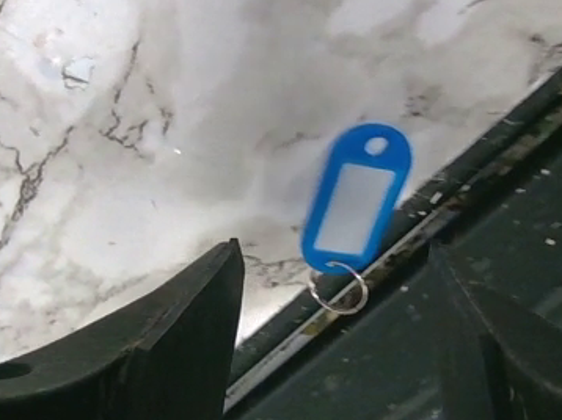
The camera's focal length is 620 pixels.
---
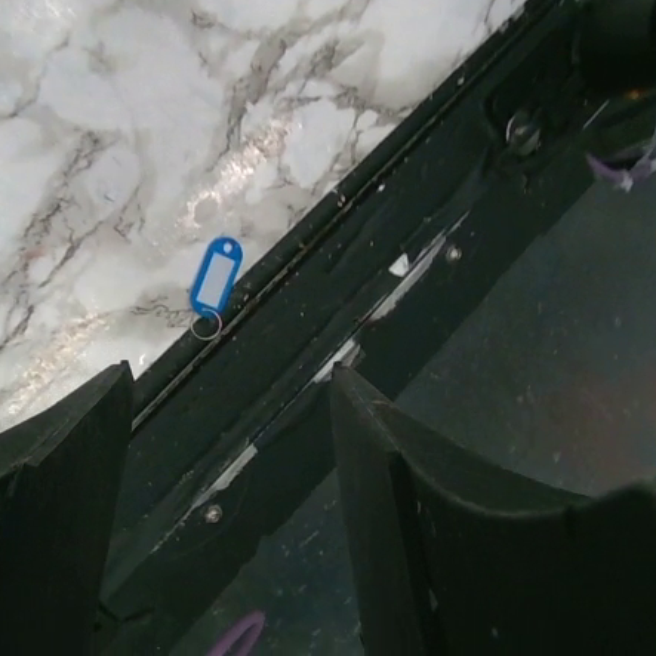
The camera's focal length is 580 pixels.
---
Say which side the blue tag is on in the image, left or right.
left
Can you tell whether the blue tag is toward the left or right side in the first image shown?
right
